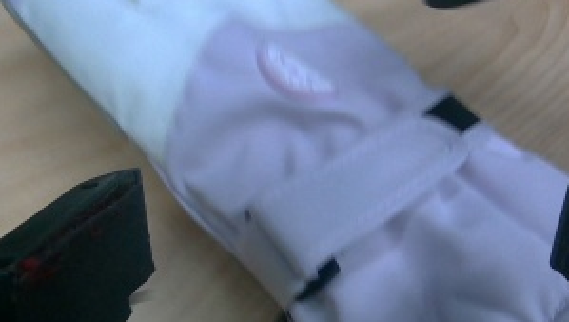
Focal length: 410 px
Operator: How far does the camera sit from the strapped cuff located at (x=442, y=265)? Round it. Write numbers in words.
Robot: twelve centimetres
Operator: How far does the camera sit from the spot at pixel (x=524, y=20)? Round it. Write numbers in words.
Robot: thirty centimetres
Operator: How far does the camera sit from the spot at pixel (x=73, y=305)? Round it. Write numbers in words.
Robot: six centimetres
Operator: How far does the camera sit from the spot at pixel (x=328, y=288)? Round it. Write numbers in words.
Robot: eleven centimetres
Operator: How far does the camera sit from the spot at pixel (x=314, y=273)? Round it. Write numbers in words.
Robot: eleven centimetres
Operator: How far does the camera sit from the spot at pixel (x=406, y=244)? Round it. Write numbers in words.
Robot: twelve centimetres
Operator: Distance, the strapped cuff located at (x=442, y=265) to the spot at pixel (x=314, y=273)? Round it. Write numbers in words.
Robot: four centimetres
Operator: Determine the distance from the spot at pixel (x=73, y=305) to the spot at pixel (x=406, y=244). Round it. Write numbers in words.
Robot: nine centimetres
